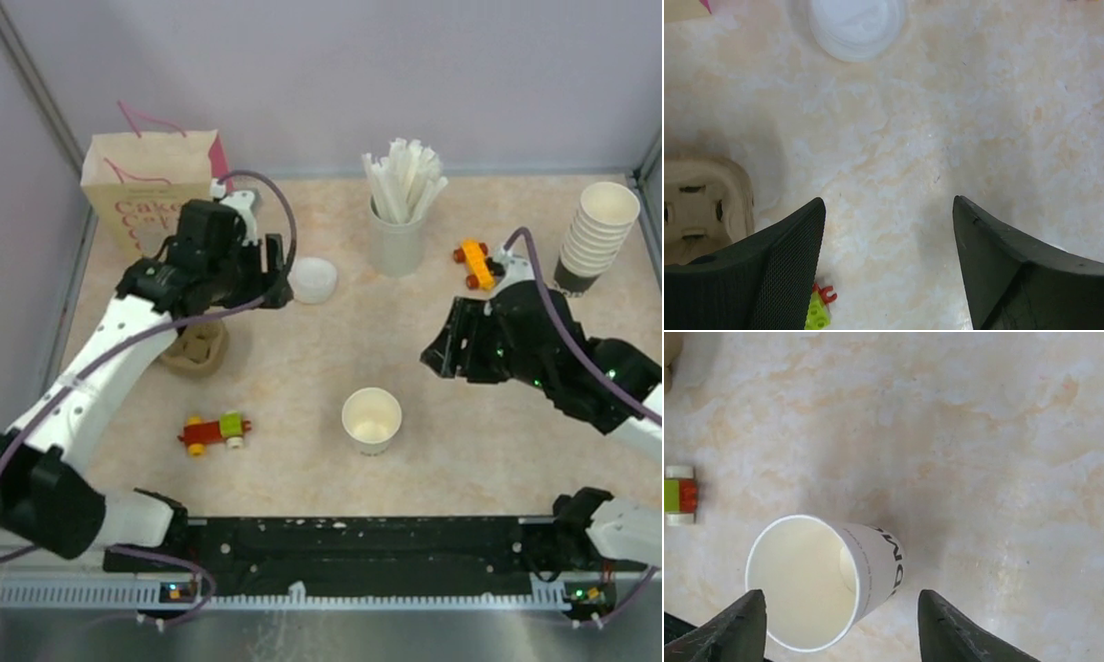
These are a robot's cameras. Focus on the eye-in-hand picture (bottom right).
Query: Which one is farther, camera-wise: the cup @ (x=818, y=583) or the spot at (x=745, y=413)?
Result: The spot at (x=745, y=413).
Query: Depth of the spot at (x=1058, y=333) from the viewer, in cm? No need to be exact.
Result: 33 cm.
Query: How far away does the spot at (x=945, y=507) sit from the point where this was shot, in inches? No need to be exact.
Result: 14 in.
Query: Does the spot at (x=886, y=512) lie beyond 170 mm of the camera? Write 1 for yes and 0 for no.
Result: 1
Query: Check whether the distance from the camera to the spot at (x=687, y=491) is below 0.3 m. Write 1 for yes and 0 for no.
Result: 0
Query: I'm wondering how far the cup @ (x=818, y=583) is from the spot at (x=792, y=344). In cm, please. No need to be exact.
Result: 22 cm.
